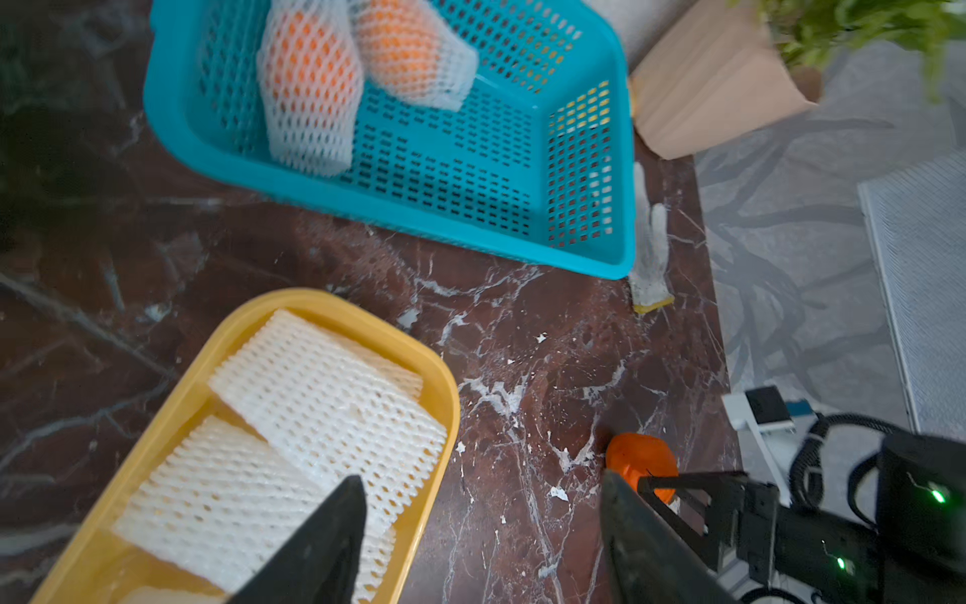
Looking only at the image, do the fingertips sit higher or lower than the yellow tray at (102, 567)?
higher
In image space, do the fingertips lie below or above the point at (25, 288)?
below
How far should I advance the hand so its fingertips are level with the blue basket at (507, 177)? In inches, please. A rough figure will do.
14
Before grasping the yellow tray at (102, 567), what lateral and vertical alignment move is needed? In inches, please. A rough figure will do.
left by 7, down by 4
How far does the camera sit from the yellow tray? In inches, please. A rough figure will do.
7
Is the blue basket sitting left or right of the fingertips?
right
